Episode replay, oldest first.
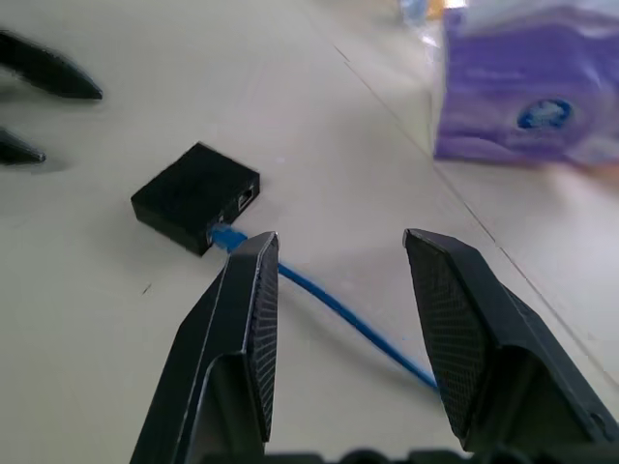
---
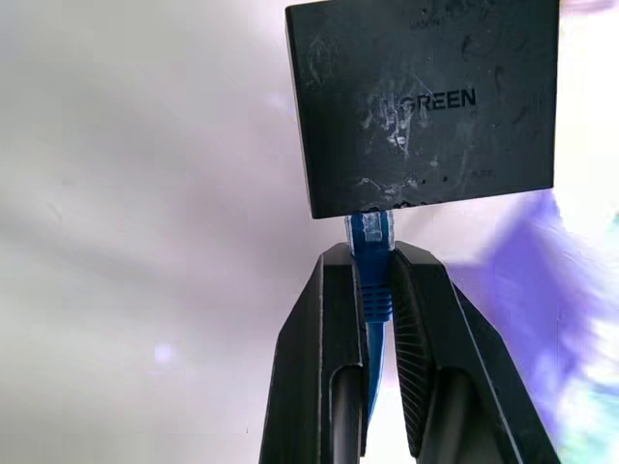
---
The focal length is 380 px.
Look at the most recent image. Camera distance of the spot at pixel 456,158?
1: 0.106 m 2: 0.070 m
2
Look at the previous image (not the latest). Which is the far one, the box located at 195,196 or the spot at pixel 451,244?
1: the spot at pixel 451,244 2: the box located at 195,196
2
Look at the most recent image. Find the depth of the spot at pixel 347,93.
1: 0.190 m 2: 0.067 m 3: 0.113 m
2
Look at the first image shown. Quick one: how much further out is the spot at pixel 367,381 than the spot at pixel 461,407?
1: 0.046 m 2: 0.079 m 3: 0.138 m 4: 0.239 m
2
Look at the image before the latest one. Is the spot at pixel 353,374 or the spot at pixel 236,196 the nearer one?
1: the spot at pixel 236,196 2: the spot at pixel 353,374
2
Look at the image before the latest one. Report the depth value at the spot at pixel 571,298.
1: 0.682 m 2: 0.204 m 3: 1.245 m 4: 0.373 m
2
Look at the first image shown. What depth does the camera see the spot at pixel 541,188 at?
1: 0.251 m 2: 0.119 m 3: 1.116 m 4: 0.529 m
1
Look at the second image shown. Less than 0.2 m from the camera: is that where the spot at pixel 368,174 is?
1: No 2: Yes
2
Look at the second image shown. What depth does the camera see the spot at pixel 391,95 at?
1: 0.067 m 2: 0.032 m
1
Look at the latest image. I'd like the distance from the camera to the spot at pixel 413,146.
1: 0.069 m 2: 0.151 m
1
